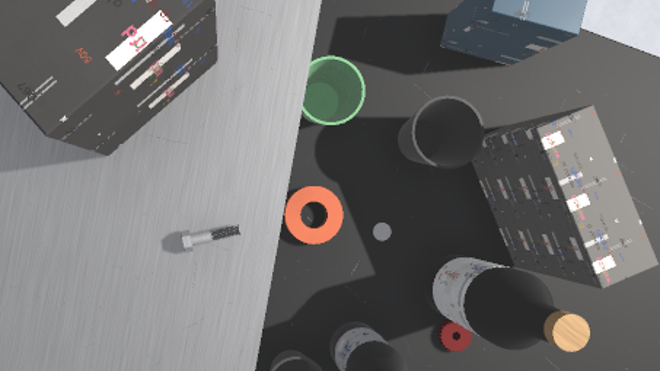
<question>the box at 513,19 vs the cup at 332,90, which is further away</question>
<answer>cup</answer>
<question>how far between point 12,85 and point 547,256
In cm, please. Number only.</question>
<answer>67.9</answer>
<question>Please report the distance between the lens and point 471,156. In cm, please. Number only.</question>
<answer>80.2</answer>
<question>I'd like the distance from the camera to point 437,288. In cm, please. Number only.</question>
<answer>85.0</answer>
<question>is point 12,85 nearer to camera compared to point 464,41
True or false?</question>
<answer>True</answer>
